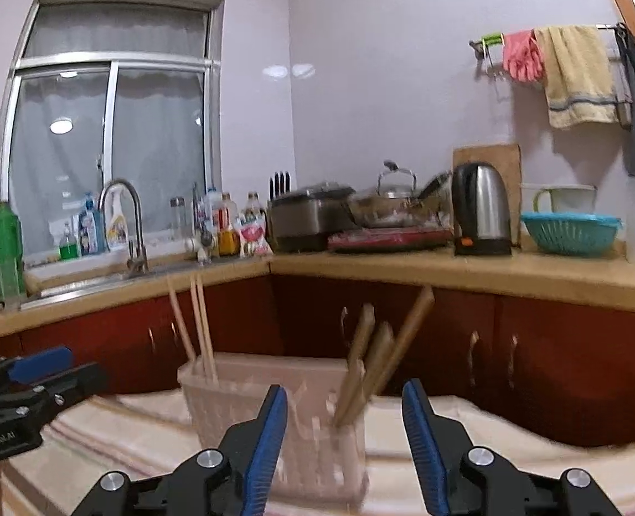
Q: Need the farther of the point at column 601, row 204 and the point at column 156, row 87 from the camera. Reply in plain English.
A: The point at column 156, row 87 is the more distant one.
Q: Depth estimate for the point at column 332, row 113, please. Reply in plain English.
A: Somewhere near 5.2 ft.
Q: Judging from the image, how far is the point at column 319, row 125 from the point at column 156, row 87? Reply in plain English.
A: About 3.0 ft apart.
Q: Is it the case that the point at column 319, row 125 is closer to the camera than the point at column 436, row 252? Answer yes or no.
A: No.
